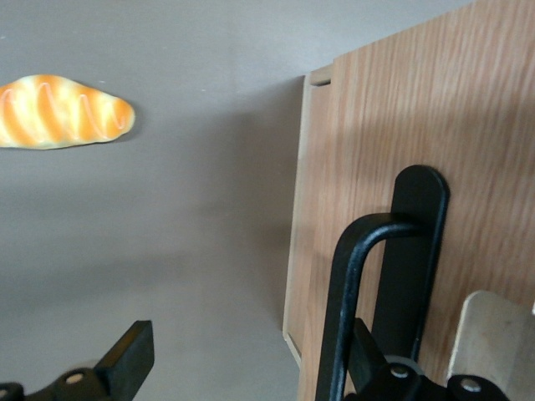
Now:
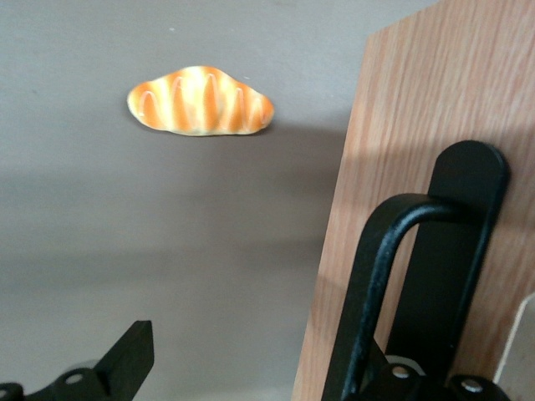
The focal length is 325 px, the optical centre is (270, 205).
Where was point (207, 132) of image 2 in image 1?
[59, 144]
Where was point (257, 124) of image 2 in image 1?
[115, 130]
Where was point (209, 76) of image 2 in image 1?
[42, 85]
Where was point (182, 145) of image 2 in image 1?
[43, 159]
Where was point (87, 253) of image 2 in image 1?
out of view
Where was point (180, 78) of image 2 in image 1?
[9, 91]
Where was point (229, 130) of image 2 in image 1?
[83, 140]
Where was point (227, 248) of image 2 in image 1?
[116, 259]
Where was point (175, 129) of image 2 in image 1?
[19, 144]
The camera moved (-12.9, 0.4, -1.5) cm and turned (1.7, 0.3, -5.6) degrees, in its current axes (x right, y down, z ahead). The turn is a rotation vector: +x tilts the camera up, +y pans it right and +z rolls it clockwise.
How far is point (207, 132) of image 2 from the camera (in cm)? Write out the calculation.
Match in image 1: (59, 144)
Lens distortion: small
Corrected for the turn = (59, 144) rotated by (-1.7, -0.3, 5.6) degrees = (64, 133)
Parallax in x = 64 - 207 = -143 px
Pixels from centre = 64 - 270 = -206 px
Depth = (focal length * move right - pixels from centre * move ahead) / parallax = (325 * (-12.9) - (-206) * (-1.5)) / (-143) = (-4192.5 - 309) / (-143) = -4501.5 / (-143) = 31.5 cm
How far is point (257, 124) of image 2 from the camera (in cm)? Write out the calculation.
Match in image 1: (115, 130)
Lens distortion: small
Corrected for the turn = (115, 130) rotated by (-1.7, -0.3, 5.6) degrees = (122, 125)
Parallax in x = 122 - 257 = -135 px
Pixels from centre = 122 - 270 = -148 px
Depth = (focal length * move right - pixels from centre * move ahead) / parallax = (325 * (-12.9) - (-148) * (-1.5)) / (-135) = (-4192.5 - 222) / (-135) = -4414.5 / (-135) = 32.7 cm
